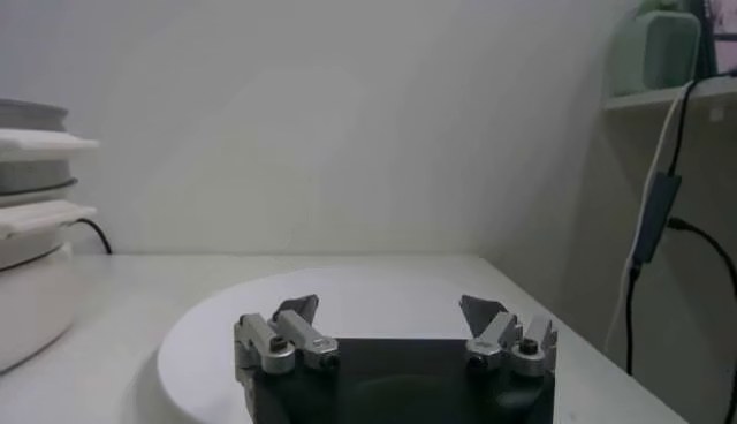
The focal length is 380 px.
Question: How far are the plate at (380, 288) and the point at (344, 360) from each other? Reply in plain English.
Answer: I get 343 mm.

Question: i need the depth for the point at (344, 360)
Reply in plain English.
Answer: The point at (344, 360) sits about 149 mm away.

Question: Depth estimate for the point at (500, 198), please. Reply in plain English.
Answer: 664 mm from the camera.

Question: Is the point at (271, 394) nearer the camera than the point at (703, 273) is? Return a boolean.
Answer: True

